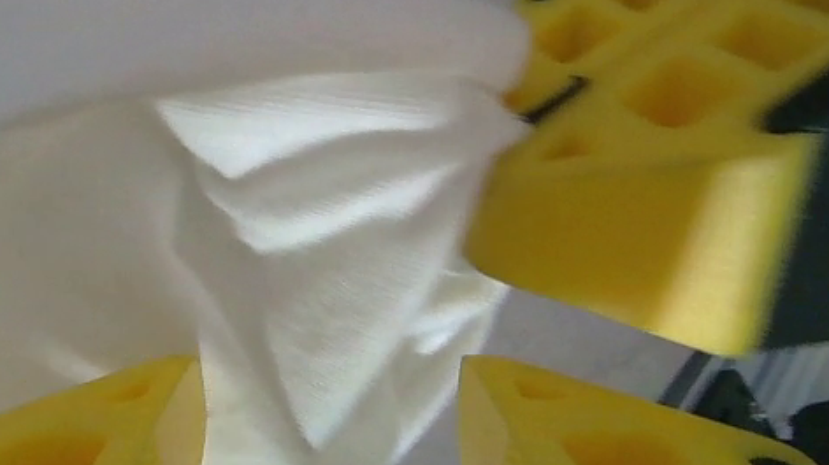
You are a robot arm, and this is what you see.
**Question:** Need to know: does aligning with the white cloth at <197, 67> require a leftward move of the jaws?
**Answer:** Yes

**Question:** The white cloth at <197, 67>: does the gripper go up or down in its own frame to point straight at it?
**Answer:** Up

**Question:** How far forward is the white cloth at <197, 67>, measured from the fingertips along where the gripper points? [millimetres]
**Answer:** 14 millimetres

